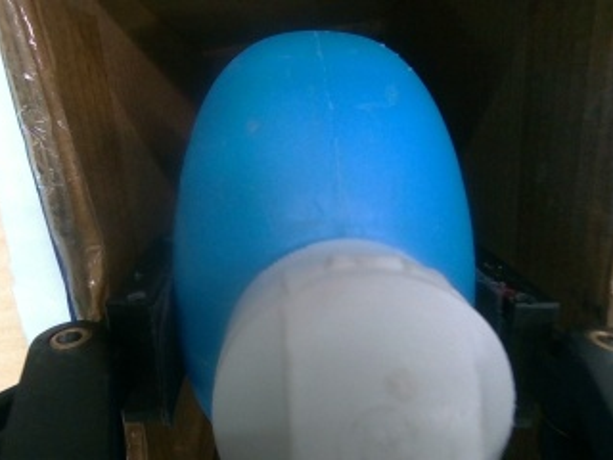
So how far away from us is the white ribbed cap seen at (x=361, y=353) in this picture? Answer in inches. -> 2.0 in.
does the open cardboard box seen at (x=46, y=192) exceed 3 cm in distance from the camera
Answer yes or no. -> yes
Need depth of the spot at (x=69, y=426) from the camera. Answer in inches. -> It's 2.0 in away.
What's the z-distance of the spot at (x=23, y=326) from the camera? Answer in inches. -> The camera is 9.7 in from the spot at (x=23, y=326).
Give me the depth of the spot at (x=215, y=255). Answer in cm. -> It's 7.3 cm away.
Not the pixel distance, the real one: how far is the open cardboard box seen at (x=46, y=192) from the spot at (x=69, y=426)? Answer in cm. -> Approximately 3.2 cm.
